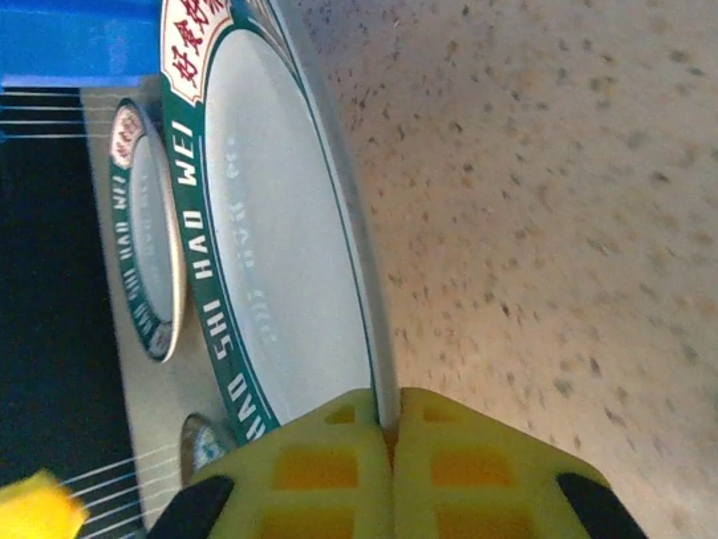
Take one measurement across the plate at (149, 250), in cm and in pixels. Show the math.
Real size ≈ 17.6 cm
Edge pixels: (124, 100), (166, 360)
Size in the image = √((166 − 124)² + (360 − 100)²) = 263 px
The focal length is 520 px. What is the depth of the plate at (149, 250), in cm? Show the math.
Distance from the camera = focal length × real size ÷ size in the image = 520 × 17.6 ÷ 263 = 34.8 cm
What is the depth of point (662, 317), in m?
0.093
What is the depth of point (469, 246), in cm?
13.0
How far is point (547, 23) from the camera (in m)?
0.105
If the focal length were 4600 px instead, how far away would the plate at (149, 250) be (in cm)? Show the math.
Distance from the camera = focal length × real size ÷ size in the image = 4600 × 17.6 ÷ 263 = 307.8 cm
